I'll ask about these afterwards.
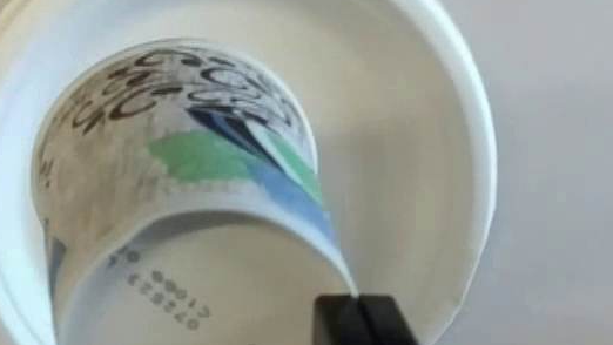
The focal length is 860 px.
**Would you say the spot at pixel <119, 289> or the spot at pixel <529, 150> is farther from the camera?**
spot at pixel <529, 150>

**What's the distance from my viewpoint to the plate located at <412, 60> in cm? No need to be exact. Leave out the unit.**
36

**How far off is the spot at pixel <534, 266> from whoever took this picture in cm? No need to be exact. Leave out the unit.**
40

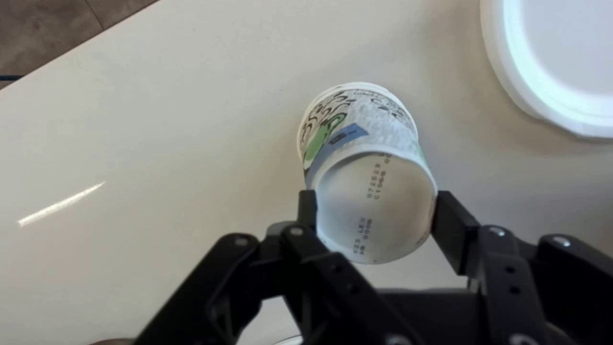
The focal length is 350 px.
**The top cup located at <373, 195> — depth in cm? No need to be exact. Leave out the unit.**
16

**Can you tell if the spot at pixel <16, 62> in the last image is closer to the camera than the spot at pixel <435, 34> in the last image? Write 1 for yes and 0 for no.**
0

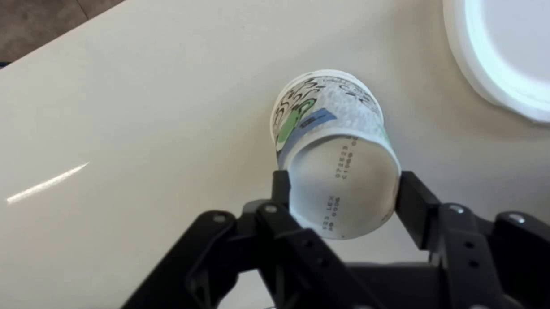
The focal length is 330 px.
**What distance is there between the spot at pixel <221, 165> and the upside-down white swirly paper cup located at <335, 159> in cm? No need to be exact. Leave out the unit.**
18

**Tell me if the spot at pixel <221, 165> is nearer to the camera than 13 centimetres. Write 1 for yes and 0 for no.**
0

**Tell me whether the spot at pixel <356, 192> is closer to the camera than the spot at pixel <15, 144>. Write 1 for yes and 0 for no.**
1

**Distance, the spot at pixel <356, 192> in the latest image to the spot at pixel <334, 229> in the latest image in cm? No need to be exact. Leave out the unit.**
2

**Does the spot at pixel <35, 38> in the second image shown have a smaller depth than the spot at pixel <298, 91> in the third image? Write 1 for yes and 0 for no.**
0

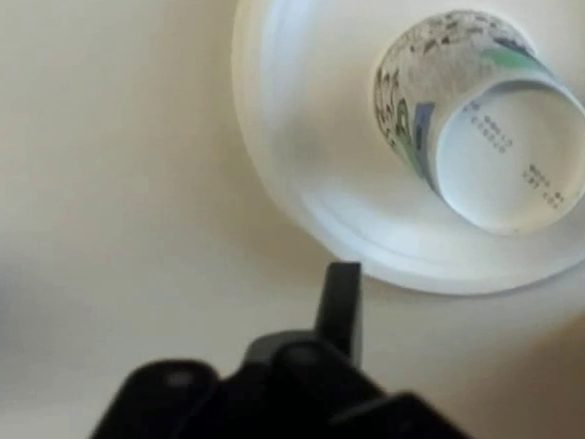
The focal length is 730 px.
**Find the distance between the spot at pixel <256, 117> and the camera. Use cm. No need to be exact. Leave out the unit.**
36

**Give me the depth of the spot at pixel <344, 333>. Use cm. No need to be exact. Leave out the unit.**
13

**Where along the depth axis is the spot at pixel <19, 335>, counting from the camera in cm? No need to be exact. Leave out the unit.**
42

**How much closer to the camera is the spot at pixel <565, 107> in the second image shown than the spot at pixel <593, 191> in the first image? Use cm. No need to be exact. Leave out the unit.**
14

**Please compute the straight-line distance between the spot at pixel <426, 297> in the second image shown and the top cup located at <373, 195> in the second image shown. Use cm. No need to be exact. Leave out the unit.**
7

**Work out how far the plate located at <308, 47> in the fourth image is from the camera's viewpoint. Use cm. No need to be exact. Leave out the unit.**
35

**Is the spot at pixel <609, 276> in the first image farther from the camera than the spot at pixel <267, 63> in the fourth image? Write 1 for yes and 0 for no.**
1

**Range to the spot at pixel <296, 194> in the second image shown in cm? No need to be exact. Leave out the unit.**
32

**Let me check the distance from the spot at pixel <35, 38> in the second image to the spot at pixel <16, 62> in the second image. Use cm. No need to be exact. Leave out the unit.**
10

